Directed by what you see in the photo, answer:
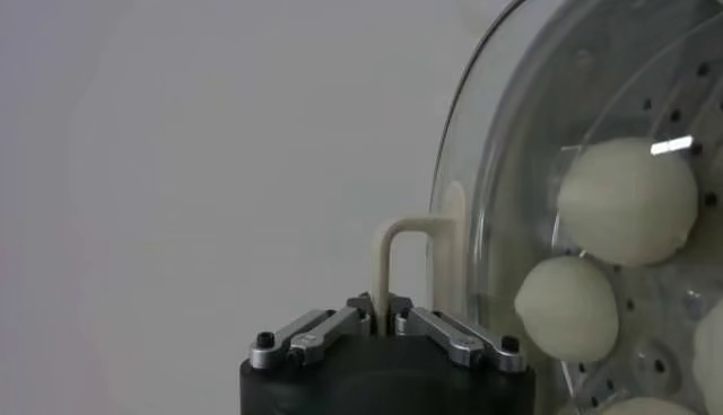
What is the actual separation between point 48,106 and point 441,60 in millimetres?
543

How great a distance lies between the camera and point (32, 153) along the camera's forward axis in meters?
0.500

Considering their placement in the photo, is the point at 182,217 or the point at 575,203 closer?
the point at 575,203

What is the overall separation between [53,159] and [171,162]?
159 mm

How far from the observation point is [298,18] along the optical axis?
1.680ft

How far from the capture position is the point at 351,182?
510 mm

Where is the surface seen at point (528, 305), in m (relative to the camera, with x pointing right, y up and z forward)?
(0.127, -0.070, 0.284)

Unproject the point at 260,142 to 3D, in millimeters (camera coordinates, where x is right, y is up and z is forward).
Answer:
(-137, 96, 503)

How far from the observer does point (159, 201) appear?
19.66 inches

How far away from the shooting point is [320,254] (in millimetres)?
508

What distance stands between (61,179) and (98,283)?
150 mm

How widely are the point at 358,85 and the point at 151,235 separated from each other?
0.343 m

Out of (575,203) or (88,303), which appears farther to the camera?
(88,303)

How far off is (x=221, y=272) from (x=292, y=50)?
0.315 metres

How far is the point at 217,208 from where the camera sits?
0.500 m

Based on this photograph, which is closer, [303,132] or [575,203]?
[575,203]

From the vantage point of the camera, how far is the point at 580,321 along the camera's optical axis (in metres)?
0.268

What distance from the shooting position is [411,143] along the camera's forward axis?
0.499 metres

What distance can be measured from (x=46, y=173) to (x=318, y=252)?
382mm

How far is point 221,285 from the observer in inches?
19.45

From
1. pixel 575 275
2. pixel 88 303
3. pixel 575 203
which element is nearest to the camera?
pixel 575 203

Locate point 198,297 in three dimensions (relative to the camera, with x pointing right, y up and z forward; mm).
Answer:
(-216, -110, 490)

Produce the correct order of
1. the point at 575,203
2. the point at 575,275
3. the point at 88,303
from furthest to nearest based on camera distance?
the point at 88,303, the point at 575,275, the point at 575,203
